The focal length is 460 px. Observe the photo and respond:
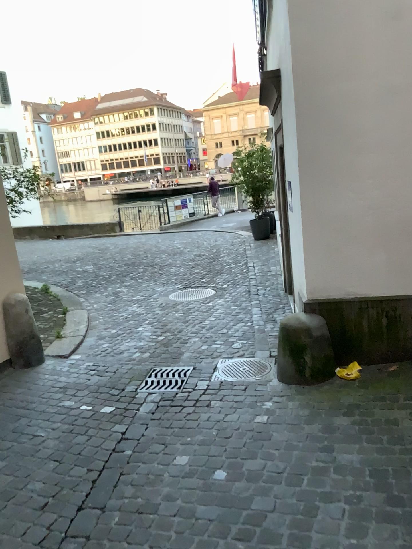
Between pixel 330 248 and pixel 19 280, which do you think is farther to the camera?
pixel 19 280

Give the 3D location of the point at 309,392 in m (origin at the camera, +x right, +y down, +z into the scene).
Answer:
(0.74, 0.89, 3.27)

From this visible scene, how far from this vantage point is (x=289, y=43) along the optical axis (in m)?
3.25

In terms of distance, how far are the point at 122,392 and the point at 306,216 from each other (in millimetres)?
2026

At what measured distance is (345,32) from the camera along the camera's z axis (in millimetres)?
3127

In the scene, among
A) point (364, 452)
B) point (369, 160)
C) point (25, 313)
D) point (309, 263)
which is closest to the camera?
point (364, 452)

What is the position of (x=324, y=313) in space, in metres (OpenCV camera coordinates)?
(0.94, 0.35, 3.62)

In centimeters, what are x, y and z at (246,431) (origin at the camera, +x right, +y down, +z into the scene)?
(26, 101, 284)

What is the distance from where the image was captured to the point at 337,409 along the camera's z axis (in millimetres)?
2938

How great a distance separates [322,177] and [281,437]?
6.09ft

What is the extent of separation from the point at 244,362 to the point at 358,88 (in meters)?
2.44

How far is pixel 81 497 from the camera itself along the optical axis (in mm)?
2389

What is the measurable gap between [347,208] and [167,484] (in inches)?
89.0

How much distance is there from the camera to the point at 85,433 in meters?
3.06

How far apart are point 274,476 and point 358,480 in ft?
1.34

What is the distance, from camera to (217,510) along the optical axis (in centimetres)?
214

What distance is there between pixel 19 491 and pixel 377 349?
265 centimetres

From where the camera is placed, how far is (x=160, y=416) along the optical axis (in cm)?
324

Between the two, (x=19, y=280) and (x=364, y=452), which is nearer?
(x=364, y=452)

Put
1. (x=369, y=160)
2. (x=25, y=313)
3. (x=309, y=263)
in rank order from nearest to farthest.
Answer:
1. (x=369, y=160)
2. (x=309, y=263)
3. (x=25, y=313)

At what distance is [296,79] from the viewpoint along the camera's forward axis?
3.28m

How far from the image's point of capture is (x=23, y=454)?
2816mm
